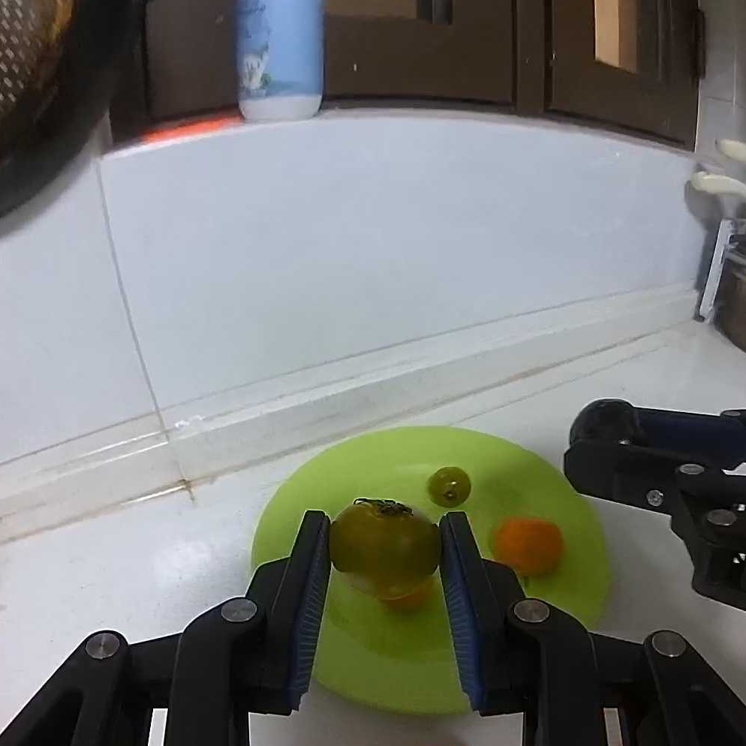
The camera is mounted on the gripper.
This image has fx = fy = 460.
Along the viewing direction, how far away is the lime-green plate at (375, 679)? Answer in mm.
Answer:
202 millimeters
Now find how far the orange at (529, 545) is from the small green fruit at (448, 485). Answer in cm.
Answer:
7.3 centimeters
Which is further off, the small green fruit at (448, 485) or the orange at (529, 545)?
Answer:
the small green fruit
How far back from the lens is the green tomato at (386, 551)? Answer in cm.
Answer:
10.6 centimeters
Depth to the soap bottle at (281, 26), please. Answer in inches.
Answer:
8.3 inches
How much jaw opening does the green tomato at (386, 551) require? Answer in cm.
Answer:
2.9 centimeters
